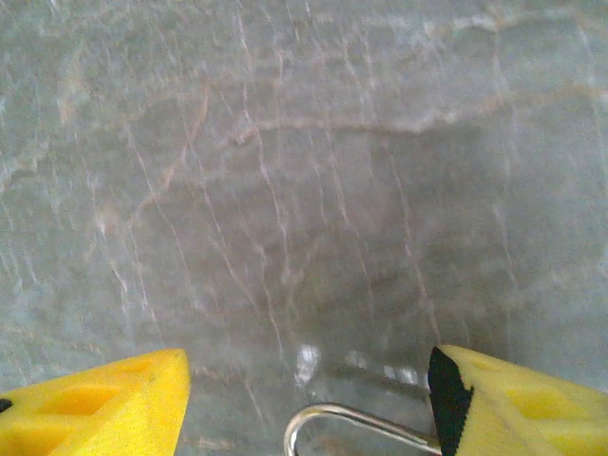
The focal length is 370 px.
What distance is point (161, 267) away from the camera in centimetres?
12.5

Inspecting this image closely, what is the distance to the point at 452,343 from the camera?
0.101 m

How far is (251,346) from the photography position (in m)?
0.119

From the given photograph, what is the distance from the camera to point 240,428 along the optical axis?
0.412 feet

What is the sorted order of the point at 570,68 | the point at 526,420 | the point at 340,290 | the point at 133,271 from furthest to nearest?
the point at 133,271, the point at 340,290, the point at 570,68, the point at 526,420

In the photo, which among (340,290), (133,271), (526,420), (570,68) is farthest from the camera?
(133,271)

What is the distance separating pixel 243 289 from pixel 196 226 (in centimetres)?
2.5

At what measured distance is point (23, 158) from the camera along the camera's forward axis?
0.135 m

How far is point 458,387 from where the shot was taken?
0.248 ft

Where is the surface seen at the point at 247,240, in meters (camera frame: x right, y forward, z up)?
(-0.016, 0.114, -0.004)

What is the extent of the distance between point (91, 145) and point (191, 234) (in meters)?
0.047

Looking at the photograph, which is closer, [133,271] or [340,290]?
[340,290]

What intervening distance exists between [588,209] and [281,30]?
0.089 m

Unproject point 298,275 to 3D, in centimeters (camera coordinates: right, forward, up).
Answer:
(0.0, 11.1, -1.4)

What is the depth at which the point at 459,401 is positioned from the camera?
75mm

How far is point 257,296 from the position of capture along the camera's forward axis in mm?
116

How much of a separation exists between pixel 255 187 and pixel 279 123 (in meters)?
0.020

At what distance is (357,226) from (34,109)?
12.0cm

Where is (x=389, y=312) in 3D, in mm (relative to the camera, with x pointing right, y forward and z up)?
(25, 104, -23)

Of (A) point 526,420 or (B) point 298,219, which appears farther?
(B) point 298,219

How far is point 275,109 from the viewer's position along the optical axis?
0.344 ft

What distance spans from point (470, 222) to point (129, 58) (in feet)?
0.367

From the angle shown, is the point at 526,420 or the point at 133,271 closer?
the point at 526,420
